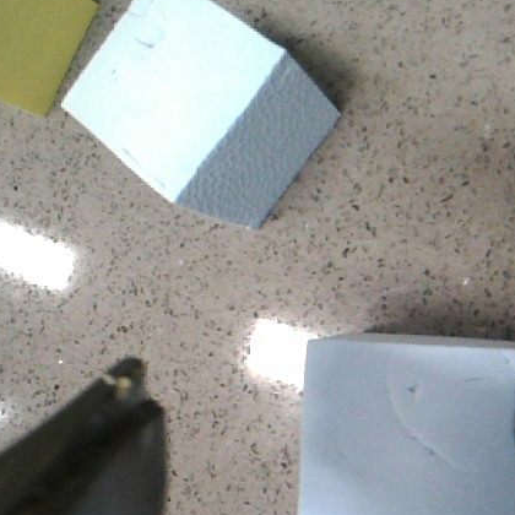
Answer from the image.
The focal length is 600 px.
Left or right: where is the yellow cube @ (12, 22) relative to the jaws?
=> For the yellow cube @ (12, 22), it's left.
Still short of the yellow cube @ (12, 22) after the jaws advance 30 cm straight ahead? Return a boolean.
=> false
